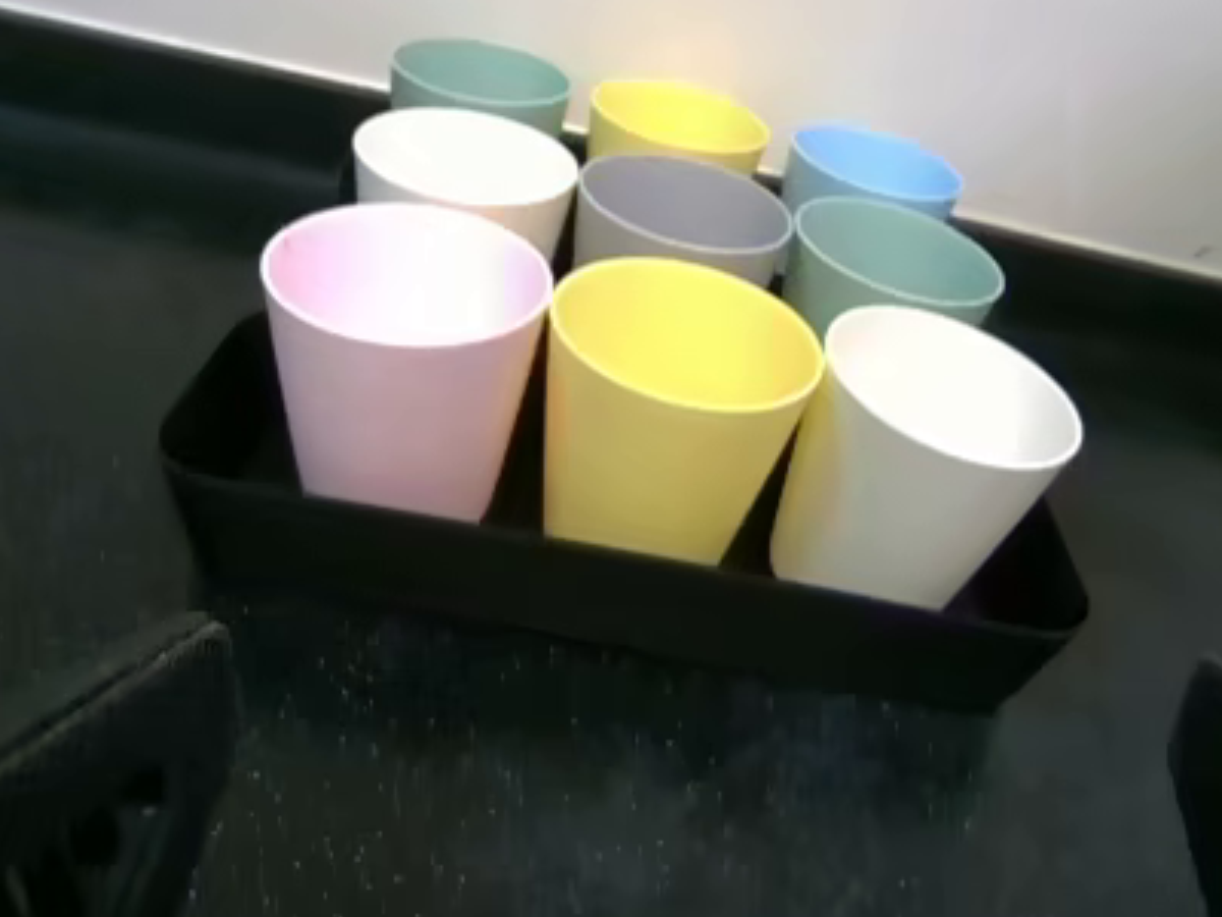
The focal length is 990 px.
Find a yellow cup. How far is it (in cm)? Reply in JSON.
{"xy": [685, 359], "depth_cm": 33.8}
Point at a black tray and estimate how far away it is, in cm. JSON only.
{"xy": [291, 542], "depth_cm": 27.6}
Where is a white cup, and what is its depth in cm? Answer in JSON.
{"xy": [902, 539], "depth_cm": 29.1}
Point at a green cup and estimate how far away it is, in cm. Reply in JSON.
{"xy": [908, 252], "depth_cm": 41.5}
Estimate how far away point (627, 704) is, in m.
0.28
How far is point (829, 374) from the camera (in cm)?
29.0
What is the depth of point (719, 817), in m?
0.26
